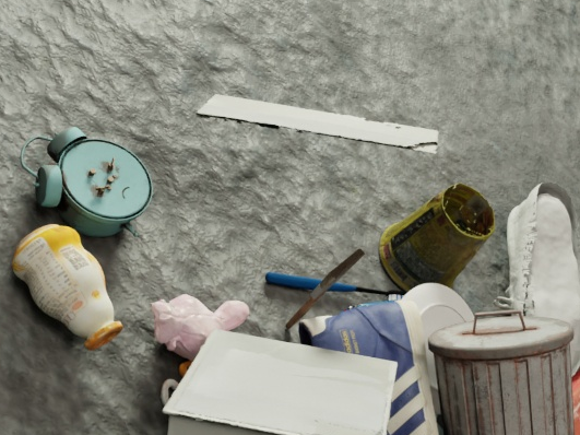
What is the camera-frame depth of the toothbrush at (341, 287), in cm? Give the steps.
Edges: (265, 274), (401, 295)
Physical size across the line of sight ≈ 14.3 cm
Apparent size = sqrt((401 - 265)^2 + (295 - 274)^2) = 138 px
Focal length ≈ 1000 px
Distance = focal length * physical size / apparent size = 1000 * 14.3 / 138 = 103.6 cm
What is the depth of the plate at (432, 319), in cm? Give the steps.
Edges: (406, 292), (439, 413)
Physical size across the line of sight ≈ 12.8 cm
Apparent size = sqrt((439 - 406)^2 + (413 - 292)^2) = 125 px
Distance = focal length * physical size / apparent size = 1000 * 12.8 / 125 = 102.4 cm
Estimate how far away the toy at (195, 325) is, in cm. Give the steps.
Edges: (151, 304), (248, 315)
Physical size across the line of sight ≈ 8.9 cm
Apparent size = sqrt((248 - 151)^2 + (315 - 304)^2) = 98 px
Distance = focal length * physical size / apparent size = 1000 * 8.9 / 98 = 90.8 cm
